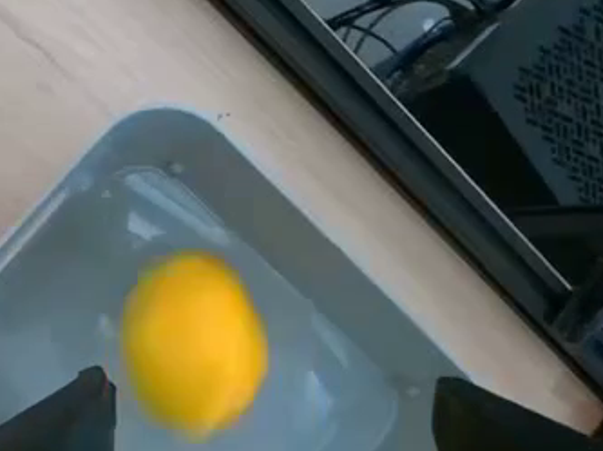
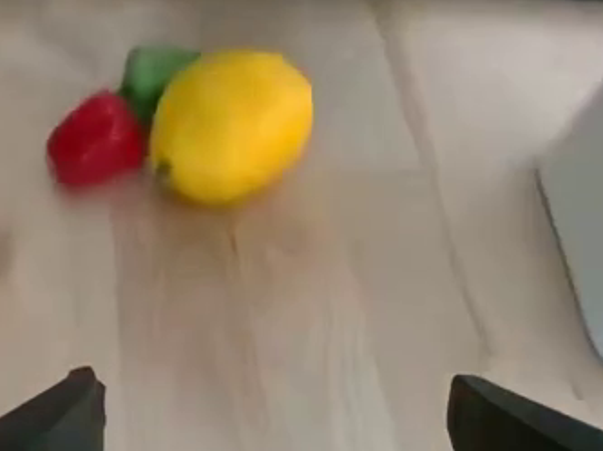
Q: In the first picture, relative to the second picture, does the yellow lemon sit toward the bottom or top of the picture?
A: bottom
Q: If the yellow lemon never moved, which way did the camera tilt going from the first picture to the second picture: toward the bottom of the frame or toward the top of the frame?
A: toward the bottom of the frame
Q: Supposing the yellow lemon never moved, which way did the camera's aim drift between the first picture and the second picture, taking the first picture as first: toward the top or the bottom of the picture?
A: the bottom
